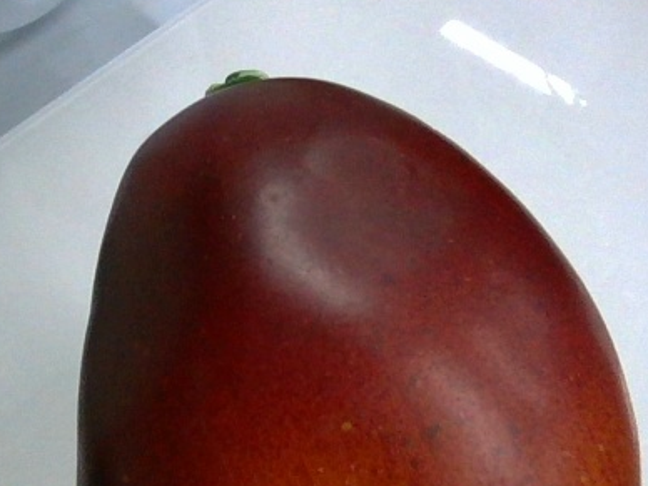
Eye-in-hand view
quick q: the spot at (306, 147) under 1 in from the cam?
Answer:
no
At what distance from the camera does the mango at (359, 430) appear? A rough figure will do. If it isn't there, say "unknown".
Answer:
2 in
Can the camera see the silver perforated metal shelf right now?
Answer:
no
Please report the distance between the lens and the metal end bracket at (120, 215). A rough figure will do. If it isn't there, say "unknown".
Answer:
unknown
